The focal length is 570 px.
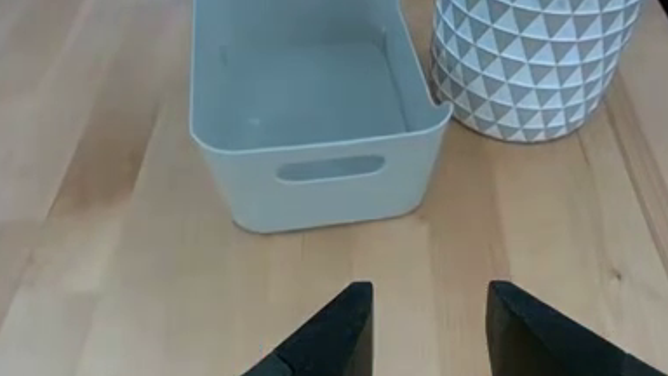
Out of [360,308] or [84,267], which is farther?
[84,267]

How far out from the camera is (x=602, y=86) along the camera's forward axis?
0.368 metres

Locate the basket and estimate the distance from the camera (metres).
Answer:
(319,94), 0.423 metres

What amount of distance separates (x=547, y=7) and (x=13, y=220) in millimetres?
341

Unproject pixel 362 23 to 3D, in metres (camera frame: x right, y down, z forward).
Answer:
(0.024, -0.129, 0.447)

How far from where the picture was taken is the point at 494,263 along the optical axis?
33.0 centimetres

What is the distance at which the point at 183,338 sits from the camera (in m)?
0.306

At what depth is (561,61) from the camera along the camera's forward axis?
0.332m

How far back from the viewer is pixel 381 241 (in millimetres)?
343

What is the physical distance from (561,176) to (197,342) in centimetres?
25.3

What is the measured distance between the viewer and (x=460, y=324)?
0.306 m

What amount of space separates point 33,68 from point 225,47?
14.9 centimetres

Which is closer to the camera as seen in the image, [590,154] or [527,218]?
[527,218]

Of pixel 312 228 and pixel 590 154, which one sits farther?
pixel 590 154

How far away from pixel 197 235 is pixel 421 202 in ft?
0.463

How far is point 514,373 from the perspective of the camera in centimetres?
8.6

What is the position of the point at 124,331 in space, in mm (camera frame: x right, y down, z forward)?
(-112, 77, 309)

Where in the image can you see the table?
(319, 312)

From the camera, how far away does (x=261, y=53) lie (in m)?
0.452
